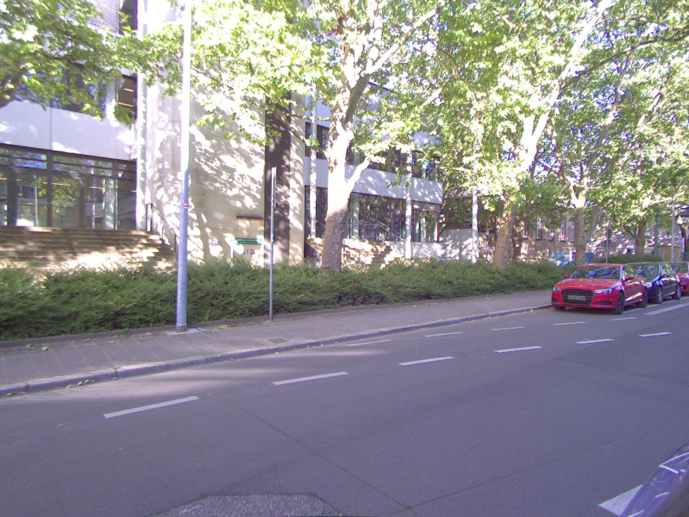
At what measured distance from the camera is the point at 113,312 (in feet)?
24.2

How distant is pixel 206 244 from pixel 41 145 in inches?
311

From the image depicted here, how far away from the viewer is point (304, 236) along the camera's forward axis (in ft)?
69.6

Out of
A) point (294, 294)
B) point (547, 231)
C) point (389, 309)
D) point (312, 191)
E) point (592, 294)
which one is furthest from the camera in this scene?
point (547, 231)

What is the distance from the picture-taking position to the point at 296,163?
19541 mm

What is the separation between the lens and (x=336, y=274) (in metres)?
11.3

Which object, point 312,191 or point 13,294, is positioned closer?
point 13,294

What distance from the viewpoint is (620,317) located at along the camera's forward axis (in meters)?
11.3

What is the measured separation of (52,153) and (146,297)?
13572mm

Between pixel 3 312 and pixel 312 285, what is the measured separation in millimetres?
6186

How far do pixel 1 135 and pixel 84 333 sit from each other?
14062 mm

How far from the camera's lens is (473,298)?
14397 mm

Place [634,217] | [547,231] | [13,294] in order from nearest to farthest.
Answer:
[13,294]
[634,217]
[547,231]

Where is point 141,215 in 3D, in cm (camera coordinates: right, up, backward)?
(-770, 157, -1594)

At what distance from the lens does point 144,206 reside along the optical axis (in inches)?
630

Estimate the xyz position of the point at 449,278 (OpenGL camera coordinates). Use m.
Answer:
(3.49, -0.66, -14.44)

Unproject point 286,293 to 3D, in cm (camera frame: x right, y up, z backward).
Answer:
(-137, -79, -998)

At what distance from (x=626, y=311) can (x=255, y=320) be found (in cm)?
1046

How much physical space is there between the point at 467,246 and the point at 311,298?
36.0 metres

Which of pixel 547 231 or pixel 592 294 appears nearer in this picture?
pixel 592 294

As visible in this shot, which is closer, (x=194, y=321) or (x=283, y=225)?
(x=194, y=321)

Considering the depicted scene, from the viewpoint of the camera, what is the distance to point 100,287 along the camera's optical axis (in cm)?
778

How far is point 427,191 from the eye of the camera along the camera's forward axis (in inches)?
1325
